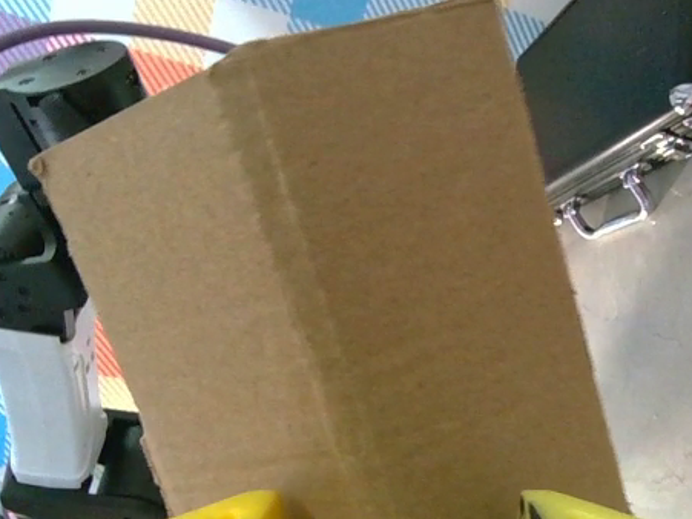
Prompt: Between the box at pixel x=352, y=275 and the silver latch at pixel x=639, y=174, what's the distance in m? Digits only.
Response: 0.479

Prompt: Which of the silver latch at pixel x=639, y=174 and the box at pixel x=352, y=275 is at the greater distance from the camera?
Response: silver latch

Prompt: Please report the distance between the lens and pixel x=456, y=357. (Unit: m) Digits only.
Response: 0.090

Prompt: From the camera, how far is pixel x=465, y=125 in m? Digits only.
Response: 0.093

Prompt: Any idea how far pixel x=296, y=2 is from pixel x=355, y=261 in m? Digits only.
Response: 0.733

